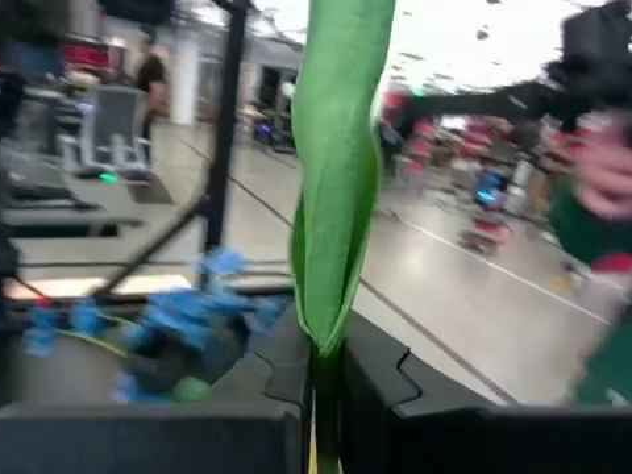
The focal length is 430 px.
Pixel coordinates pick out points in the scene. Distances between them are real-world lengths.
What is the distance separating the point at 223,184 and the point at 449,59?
4774mm

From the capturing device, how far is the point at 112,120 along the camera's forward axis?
3207mm

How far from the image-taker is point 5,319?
649 mm

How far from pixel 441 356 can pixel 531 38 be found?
3.658 meters

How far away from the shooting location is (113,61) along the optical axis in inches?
161.89

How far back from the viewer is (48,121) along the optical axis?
333.6 centimetres

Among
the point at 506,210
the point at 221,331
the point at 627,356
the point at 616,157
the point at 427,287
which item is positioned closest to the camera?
the point at 221,331

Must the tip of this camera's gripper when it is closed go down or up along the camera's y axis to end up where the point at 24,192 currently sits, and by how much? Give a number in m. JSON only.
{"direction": "up", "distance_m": 0.139}

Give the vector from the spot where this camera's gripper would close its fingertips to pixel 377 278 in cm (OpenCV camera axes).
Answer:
(49.9, 32.6, 349.6)

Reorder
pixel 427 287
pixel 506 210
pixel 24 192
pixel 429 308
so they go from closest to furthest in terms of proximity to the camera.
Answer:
pixel 24 192, pixel 429 308, pixel 427 287, pixel 506 210

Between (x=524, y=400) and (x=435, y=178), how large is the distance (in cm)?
387.8

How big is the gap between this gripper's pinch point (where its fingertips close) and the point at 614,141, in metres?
0.400

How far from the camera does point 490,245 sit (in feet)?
16.014

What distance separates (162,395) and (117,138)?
3507 mm

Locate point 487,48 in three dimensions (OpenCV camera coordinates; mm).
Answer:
(1819, -2014, 4710)

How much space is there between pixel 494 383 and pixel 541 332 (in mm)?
988

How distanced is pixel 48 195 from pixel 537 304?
12.361 feet

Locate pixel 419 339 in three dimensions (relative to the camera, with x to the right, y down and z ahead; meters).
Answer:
(0.663, 0.663, 2.823)

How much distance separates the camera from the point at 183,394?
0.219m

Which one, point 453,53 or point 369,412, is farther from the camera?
point 453,53

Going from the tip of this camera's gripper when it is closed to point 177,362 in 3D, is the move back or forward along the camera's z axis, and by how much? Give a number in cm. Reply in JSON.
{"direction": "forward", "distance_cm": 9.7}

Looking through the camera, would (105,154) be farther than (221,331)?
Yes

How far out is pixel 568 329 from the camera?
336.4 centimetres

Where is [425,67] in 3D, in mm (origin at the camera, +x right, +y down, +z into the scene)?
(1226, -1906, 4929)

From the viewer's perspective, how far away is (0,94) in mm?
457

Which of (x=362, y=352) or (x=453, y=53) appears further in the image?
(x=453, y=53)

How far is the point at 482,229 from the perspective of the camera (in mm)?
5014
